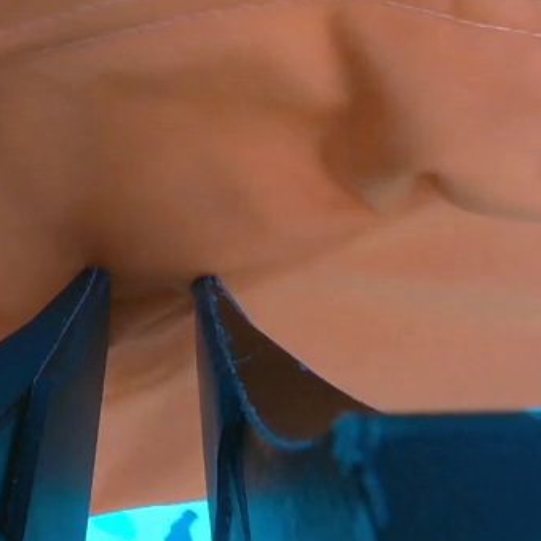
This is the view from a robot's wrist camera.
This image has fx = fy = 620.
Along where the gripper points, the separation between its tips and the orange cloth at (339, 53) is 1.2 inches.
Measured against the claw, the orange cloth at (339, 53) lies right.
